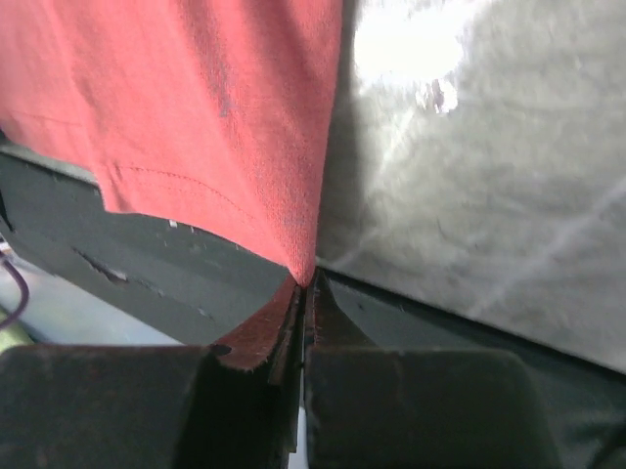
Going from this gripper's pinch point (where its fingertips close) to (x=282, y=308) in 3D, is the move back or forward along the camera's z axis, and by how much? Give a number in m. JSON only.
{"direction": "back", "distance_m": 0.047}

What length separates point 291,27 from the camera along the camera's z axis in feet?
0.332

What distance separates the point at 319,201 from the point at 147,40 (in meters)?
0.082

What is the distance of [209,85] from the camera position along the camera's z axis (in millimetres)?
118

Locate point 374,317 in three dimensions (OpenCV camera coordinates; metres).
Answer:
(0.022, 0.034, 0.155)

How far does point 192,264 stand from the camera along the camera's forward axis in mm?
207

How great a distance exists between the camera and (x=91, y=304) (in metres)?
0.343

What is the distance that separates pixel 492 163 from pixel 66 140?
20.8cm

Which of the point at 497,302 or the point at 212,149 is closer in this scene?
the point at 497,302

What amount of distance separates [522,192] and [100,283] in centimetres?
30.1

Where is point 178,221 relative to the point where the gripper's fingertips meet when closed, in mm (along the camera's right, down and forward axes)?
(-62, -24, 33)

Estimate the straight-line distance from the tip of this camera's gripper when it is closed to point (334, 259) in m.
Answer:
0.013

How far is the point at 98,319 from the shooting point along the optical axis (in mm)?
361

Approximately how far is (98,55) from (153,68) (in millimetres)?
30

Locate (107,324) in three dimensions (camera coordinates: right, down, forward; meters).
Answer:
(-0.199, 0.086, 0.354)

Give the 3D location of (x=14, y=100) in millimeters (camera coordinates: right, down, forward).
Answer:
(-167, -72, 207)

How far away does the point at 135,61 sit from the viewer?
0.460 feet

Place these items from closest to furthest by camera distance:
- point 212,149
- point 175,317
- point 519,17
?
point 519,17, point 212,149, point 175,317

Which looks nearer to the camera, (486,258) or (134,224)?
(486,258)

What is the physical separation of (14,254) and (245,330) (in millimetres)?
423

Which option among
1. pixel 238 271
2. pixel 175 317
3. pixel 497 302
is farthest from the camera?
pixel 175 317

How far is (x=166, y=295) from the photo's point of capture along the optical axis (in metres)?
0.242

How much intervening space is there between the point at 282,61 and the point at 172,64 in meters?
0.049

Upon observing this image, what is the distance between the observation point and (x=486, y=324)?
0.130 m

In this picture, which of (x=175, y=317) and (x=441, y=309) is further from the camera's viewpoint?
(x=175, y=317)

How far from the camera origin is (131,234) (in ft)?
0.740

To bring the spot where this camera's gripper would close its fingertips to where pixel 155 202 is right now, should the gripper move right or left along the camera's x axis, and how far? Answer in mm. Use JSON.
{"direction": "left", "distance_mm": 73}
